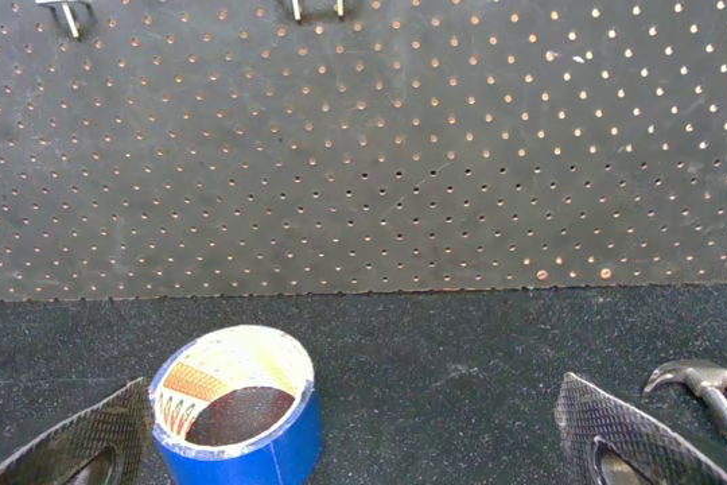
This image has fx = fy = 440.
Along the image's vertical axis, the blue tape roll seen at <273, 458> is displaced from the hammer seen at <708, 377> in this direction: down.
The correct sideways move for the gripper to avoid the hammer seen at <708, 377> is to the left.
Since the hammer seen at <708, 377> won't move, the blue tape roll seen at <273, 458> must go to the right in the image to meet it.
